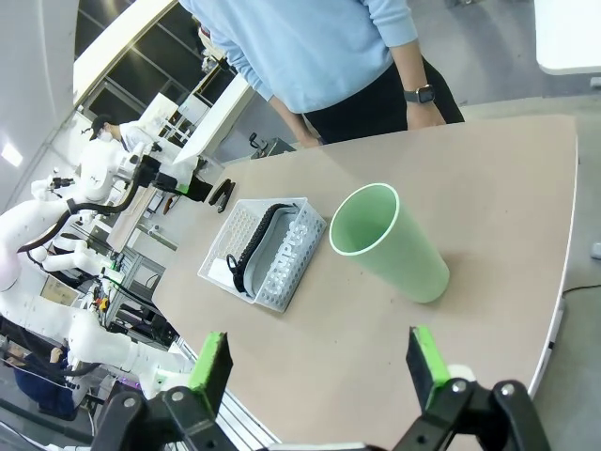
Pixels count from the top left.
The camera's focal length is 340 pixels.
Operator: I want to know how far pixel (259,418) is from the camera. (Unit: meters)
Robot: 0.506 m.
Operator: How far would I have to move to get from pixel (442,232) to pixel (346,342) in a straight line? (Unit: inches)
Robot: 8.2 in.
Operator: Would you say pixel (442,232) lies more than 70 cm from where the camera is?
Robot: No.
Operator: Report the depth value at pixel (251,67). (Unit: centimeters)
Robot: 79.7 cm.
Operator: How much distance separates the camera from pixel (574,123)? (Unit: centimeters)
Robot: 36.1 cm.
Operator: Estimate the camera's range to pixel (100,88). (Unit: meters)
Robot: 4.567 m.
